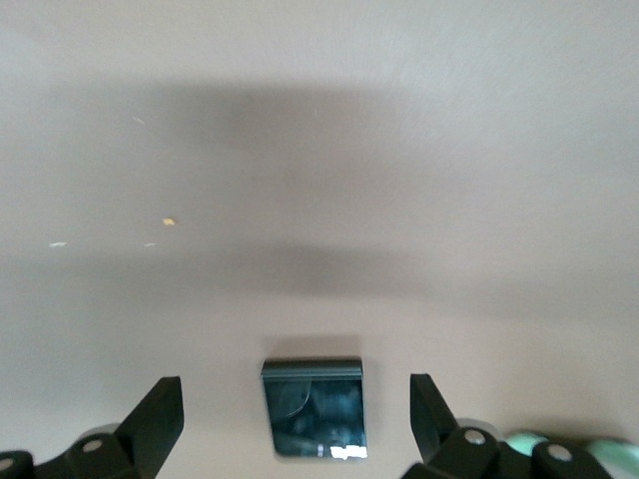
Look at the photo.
Query: How wide is the phone at (314, 409) where the fingers would close on it? In inches, please.
Result: I'd put it at 2.8 in.
Query: How far is the phone at (314, 409) from where the picture was taken? In inches, please.
Result: I'd say 11.3 in.
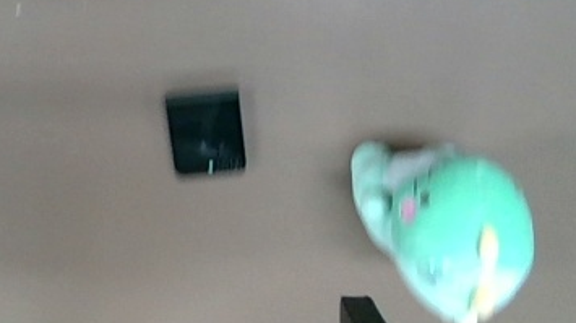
Query: How far is the phone at (206, 132) from where the picture was taken? In inches, please.
Result: I'd say 23.9 in.
